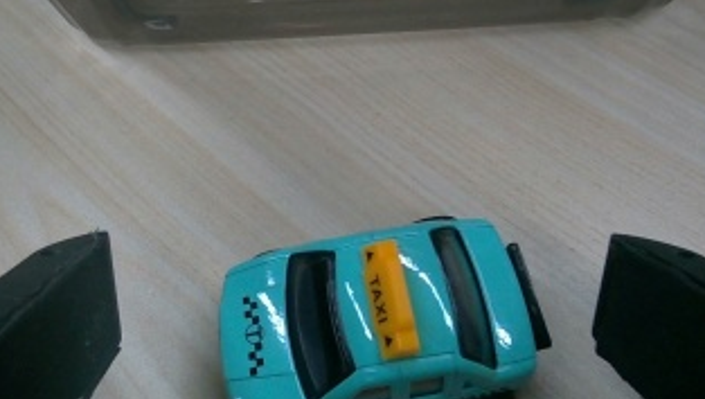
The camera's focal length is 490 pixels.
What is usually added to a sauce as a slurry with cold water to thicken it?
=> Cornstarch
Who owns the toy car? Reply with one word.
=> Unknown
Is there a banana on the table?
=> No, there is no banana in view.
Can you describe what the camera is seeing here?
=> A small turquoise toy car with an orange sign on its roof sits on a pale wood-grain surface. Two dark gripper fingers show at the left and right edges, and part of a greyish object is visible along the top.
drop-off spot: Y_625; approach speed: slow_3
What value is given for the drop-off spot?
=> The drop-off spot is Y_625.
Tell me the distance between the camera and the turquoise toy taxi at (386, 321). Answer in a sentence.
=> Measured from the camera, the turquoise toy taxi at (386, 321) is 9.5 cm away.
